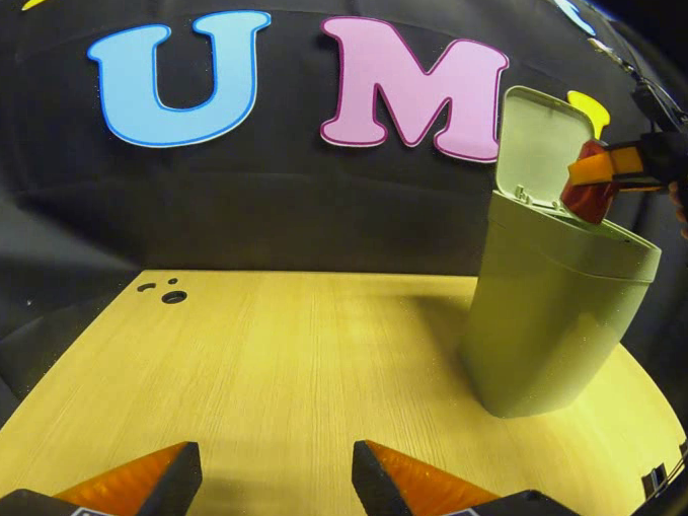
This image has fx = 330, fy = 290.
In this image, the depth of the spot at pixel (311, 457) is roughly 287 mm.
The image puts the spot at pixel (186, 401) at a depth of 336 mm.
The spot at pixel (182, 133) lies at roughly 497 mm from the camera.
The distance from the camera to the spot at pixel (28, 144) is 411 mm.
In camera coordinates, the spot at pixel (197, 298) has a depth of 592 mm.
